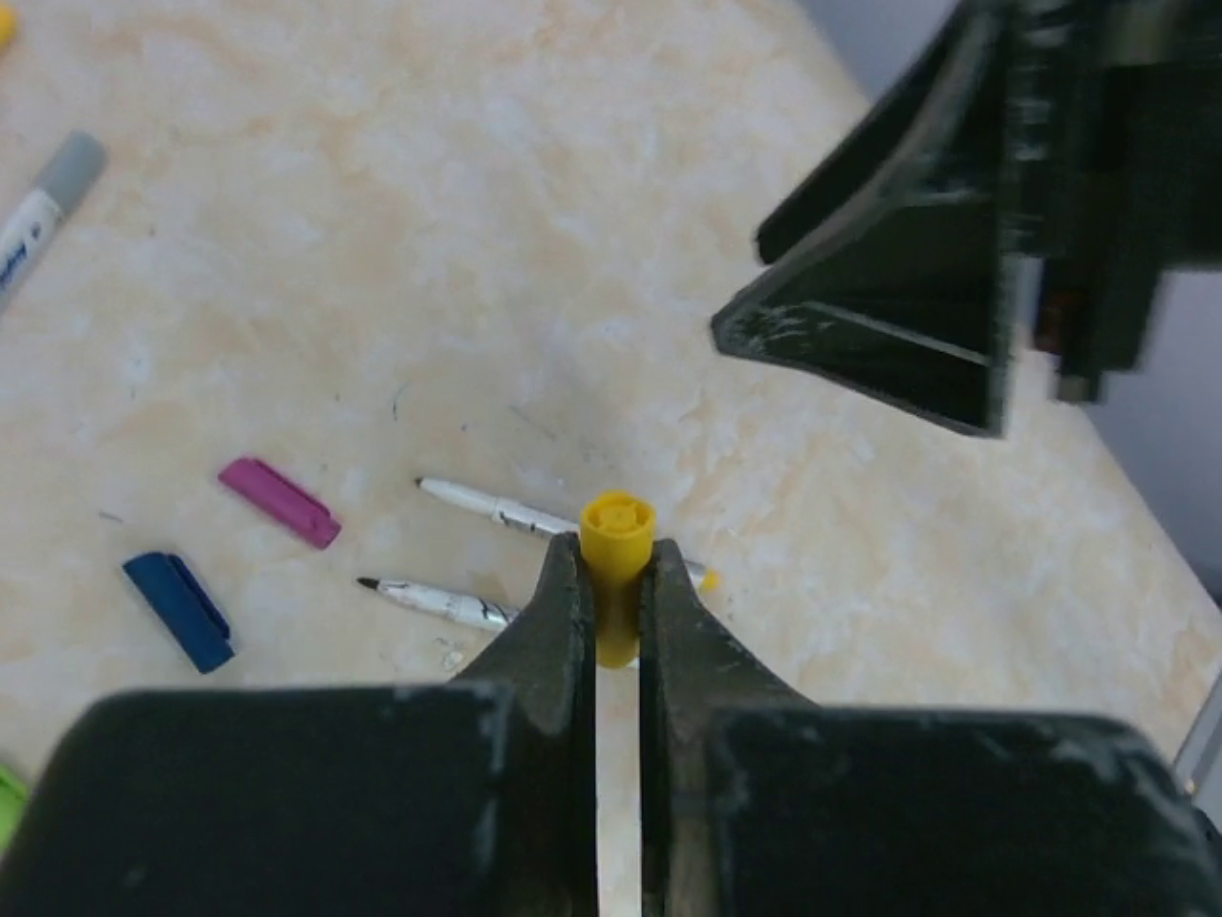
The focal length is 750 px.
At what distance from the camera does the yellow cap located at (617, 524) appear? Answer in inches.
5 inches

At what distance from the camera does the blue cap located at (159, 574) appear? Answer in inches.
9 inches

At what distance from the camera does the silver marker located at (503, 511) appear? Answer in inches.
11 inches

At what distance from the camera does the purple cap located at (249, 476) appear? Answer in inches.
10 inches

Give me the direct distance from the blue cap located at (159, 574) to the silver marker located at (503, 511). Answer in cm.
12 centimeters

